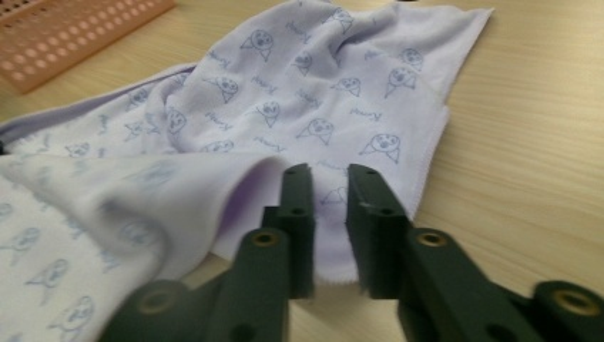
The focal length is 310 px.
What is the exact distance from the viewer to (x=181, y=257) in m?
0.179

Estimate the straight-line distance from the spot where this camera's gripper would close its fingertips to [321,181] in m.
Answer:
0.077

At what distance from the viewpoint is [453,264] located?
0.061 metres

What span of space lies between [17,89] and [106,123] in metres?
0.203

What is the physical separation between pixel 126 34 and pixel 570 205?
0.560 meters

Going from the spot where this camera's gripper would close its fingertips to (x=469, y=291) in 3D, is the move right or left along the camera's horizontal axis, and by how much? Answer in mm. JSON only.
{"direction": "right", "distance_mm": 20}

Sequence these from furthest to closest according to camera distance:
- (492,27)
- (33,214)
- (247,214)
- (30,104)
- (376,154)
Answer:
(30,104)
(492,27)
(33,214)
(376,154)
(247,214)

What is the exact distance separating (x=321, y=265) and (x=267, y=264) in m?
0.107

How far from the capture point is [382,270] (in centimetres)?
7.9

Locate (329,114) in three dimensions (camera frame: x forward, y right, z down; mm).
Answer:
(233, 22, -43)

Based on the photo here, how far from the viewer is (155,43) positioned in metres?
0.424

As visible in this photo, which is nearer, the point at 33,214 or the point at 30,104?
the point at 33,214

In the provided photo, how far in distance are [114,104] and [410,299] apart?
341mm

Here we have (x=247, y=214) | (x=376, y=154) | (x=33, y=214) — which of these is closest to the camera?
(x=247, y=214)

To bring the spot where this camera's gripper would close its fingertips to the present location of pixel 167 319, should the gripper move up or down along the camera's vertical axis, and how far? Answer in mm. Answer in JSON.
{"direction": "down", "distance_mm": 18}

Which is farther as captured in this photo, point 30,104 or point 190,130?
point 30,104

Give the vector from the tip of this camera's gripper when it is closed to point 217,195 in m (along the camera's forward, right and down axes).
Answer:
(0.056, -0.055, 0.005)

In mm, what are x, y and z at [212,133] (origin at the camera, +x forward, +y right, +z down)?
(244, -69, -30)

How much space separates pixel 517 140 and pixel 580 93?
0.219 ft

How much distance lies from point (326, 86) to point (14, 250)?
0.257 m

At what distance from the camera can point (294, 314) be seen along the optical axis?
0.524 ft

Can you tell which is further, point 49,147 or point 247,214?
point 49,147

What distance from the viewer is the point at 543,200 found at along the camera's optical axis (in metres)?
0.173

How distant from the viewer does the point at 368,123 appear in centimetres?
21.9

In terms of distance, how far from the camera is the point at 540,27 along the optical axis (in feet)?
0.907

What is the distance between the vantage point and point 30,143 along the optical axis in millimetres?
309

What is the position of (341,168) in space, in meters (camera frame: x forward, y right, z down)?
(0.200, 0.026, -0.002)
